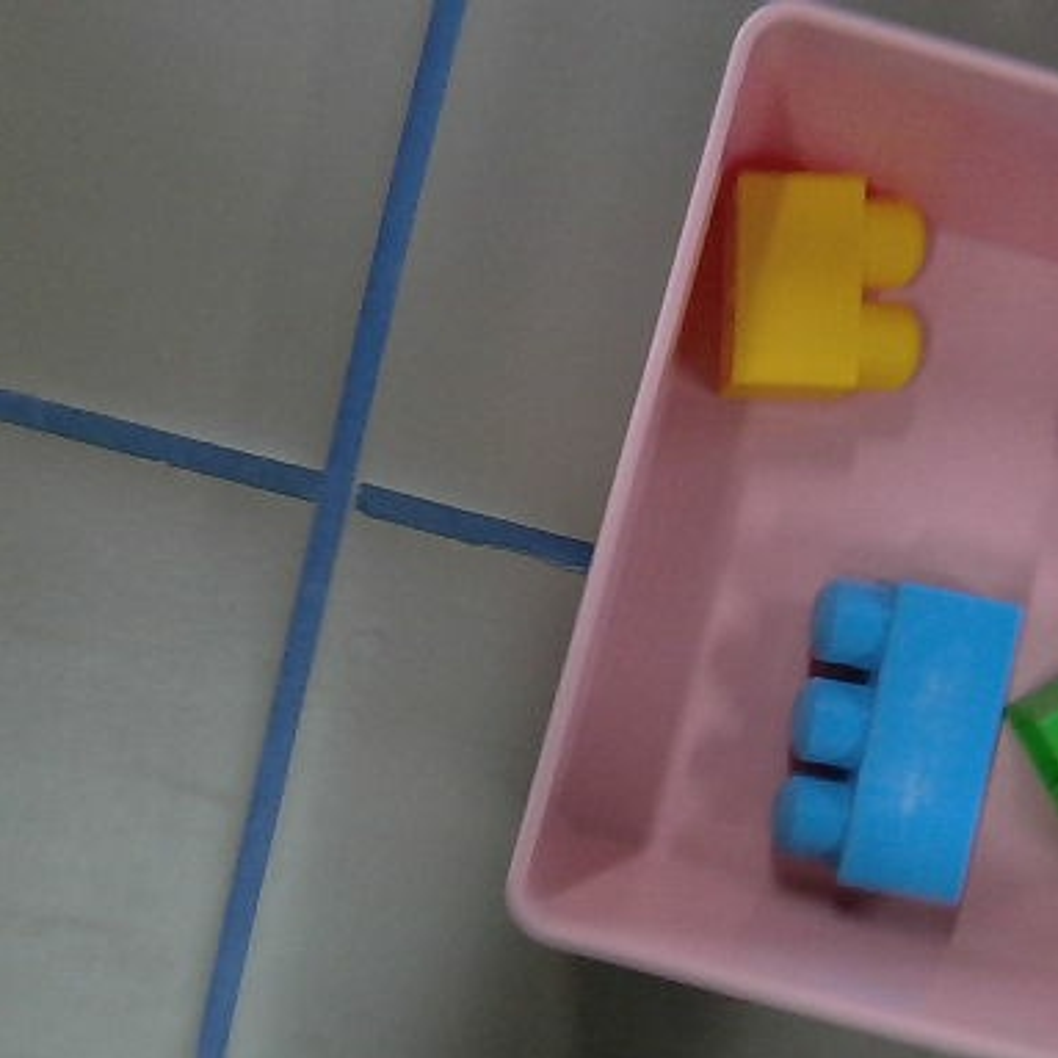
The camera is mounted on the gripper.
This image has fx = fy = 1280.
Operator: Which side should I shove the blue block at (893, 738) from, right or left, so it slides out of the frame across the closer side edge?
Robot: left
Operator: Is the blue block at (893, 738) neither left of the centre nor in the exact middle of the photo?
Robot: yes
